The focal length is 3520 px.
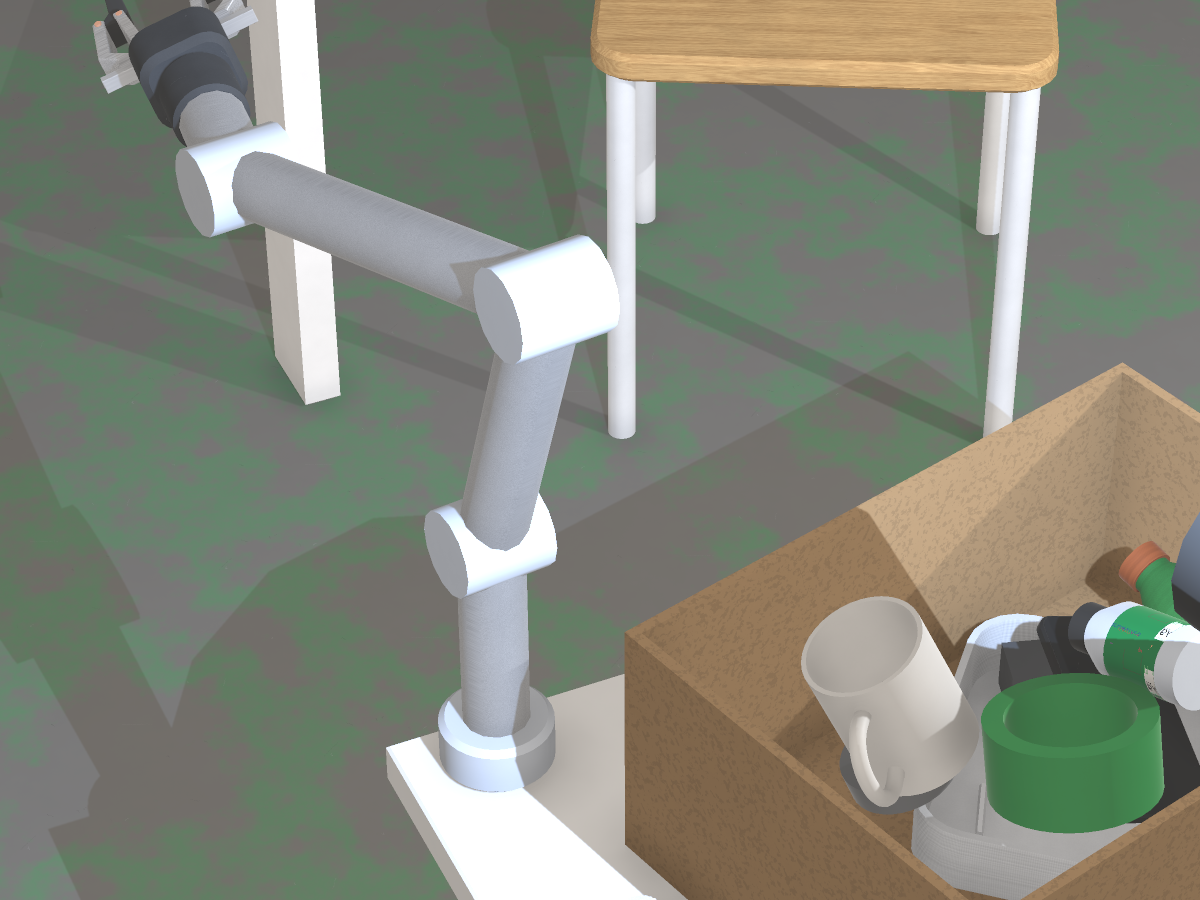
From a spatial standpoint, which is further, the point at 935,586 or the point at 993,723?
the point at 935,586

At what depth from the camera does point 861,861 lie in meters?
1.896

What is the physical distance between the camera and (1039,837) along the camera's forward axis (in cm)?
210.4

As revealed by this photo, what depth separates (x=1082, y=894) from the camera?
1864 millimetres

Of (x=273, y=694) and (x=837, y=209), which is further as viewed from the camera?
(x=837, y=209)

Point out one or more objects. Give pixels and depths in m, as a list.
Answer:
- mug (890, 698): 1.995 m

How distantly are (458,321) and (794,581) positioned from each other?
1.697 meters

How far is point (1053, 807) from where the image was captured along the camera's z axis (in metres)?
1.966

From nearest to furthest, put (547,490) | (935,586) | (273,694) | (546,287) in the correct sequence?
(546,287), (935,586), (273,694), (547,490)

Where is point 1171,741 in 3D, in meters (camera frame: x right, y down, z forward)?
(0.337, 0.172, 2.080)

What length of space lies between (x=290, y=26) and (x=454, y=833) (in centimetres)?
139.2

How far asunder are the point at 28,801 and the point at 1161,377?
125.9 centimetres

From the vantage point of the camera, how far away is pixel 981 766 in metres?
2.152

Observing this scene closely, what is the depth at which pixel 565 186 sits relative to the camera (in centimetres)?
393.2

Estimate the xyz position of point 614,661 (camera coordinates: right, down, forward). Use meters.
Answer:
(0.014, 0.199, 3.317)

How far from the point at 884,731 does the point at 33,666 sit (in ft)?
4.856

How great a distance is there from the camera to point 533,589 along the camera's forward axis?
3398 mm

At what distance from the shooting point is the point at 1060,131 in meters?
4.012
